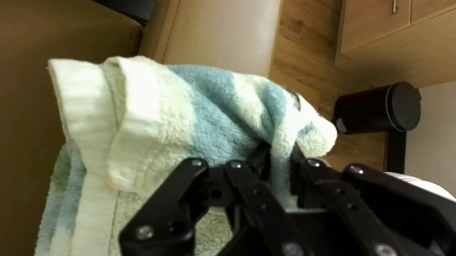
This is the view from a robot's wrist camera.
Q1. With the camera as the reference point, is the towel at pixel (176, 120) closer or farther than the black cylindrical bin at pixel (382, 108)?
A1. closer

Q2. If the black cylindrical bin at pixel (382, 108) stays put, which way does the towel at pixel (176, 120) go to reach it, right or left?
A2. right

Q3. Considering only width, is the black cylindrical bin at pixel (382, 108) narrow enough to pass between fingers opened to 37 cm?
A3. yes

